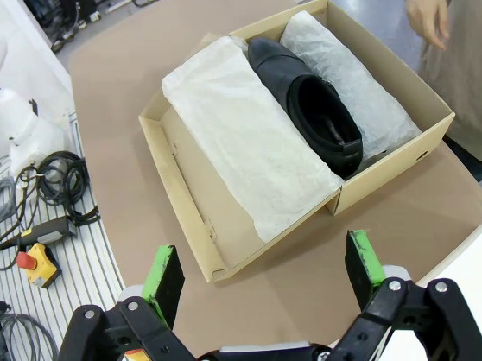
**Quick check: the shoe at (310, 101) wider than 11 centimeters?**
nope

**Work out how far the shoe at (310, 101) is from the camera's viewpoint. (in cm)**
43.0 centimeters

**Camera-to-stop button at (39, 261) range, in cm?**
55.5 centimeters

